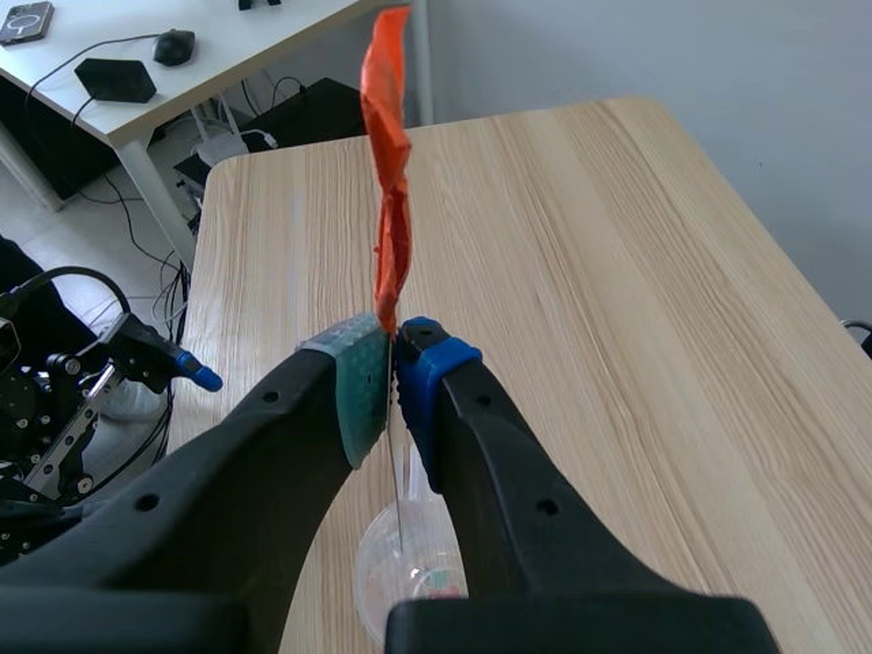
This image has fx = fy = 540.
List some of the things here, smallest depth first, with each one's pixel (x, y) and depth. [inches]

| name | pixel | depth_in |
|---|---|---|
| small black box | [106, 79] | 32.0 |
| black computer mouse | [172, 48] | 34.6 |
| white desk | [232, 45] | 36.6 |

